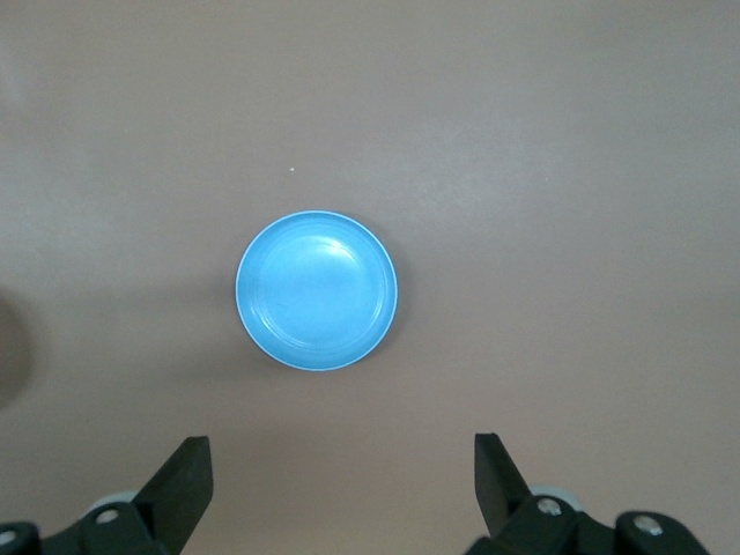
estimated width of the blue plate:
198 mm
